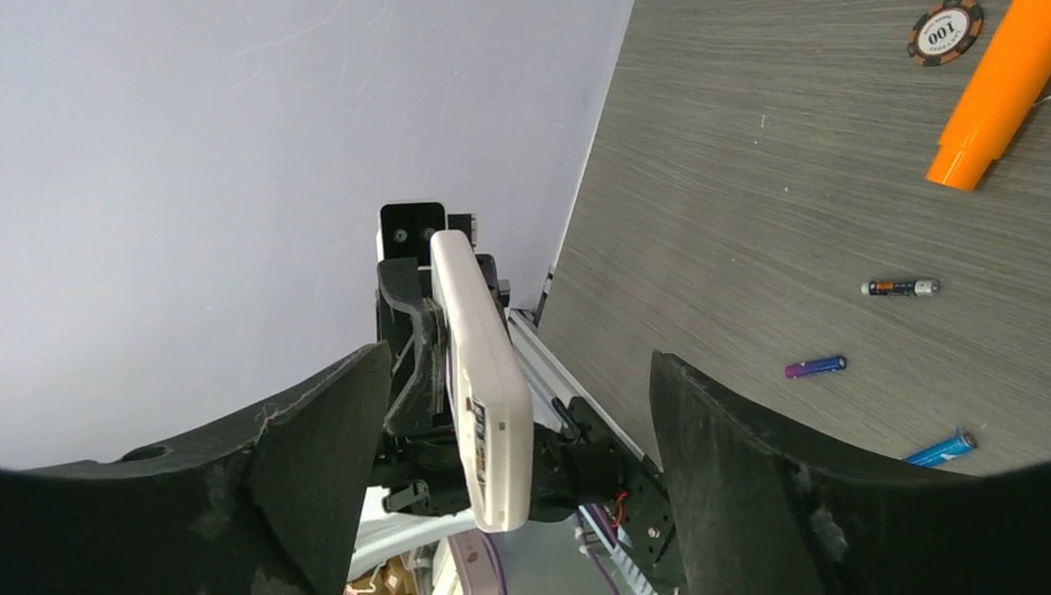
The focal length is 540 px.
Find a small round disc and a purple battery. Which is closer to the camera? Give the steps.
Small round disc: at (947, 30), depth ~ 33.5 cm
Purple battery: at (829, 365), depth ~ 37.9 cm
Compare the depths: 33.5 < 37.9
Answer: small round disc
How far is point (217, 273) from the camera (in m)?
0.622
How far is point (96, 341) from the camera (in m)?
0.599
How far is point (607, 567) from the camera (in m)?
0.583
